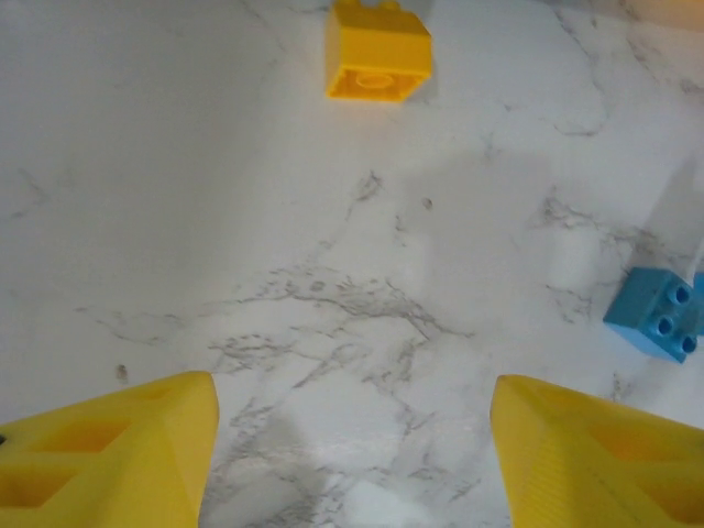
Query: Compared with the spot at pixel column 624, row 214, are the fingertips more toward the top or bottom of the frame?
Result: bottom
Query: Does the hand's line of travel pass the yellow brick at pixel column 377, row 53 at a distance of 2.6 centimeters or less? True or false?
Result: false
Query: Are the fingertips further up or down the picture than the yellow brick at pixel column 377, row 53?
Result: down
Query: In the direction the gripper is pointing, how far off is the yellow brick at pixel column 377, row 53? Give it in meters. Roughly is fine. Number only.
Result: 0.09
